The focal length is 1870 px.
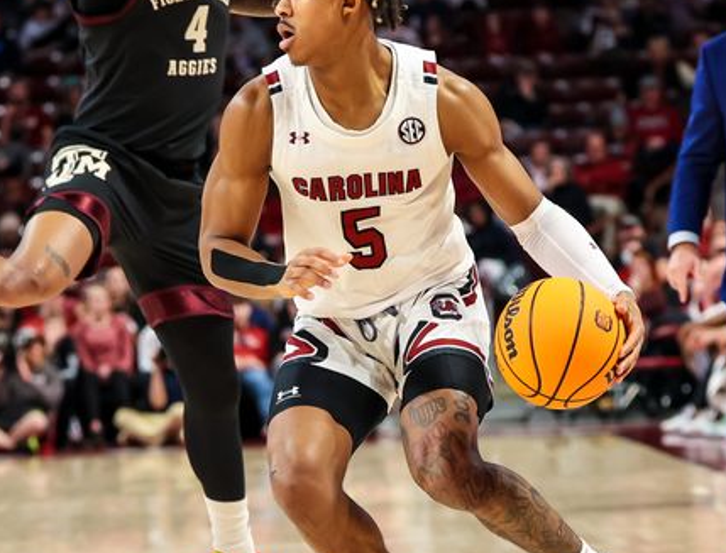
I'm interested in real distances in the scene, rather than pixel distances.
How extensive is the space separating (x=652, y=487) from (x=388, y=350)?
5.51m

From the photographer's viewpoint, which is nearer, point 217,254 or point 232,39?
point 217,254

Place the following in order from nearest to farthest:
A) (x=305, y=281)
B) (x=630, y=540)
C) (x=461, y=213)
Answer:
(x=305, y=281)
(x=630, y=540)
(x=461, y=213)

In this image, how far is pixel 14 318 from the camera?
15304 mm

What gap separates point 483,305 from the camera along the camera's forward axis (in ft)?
16.0

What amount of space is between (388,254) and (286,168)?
1.12ft

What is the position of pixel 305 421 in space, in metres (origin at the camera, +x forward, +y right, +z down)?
(4.52, -0.14, 0.35)

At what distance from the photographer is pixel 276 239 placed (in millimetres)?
15982

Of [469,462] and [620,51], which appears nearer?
[469,462]

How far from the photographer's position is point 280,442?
14.8 ft

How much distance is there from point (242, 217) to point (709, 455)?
25.0 ft

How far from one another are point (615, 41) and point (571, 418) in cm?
491

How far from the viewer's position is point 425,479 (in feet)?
14.4

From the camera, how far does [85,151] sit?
221 inches

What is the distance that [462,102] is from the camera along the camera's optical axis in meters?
4.65

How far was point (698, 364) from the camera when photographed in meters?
14.2

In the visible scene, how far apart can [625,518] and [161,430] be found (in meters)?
6.52

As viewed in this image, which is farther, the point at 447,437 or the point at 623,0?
the point at 623,0

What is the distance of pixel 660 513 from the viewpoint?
8.79m

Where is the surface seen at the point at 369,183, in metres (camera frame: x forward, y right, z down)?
(4.65, 0.02, -0.23)

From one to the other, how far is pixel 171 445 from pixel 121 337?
93cm

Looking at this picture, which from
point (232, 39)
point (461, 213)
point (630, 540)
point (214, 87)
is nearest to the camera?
point (214, 87)

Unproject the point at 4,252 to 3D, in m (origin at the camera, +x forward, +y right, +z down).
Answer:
(15.57, -2.98, -0.20)
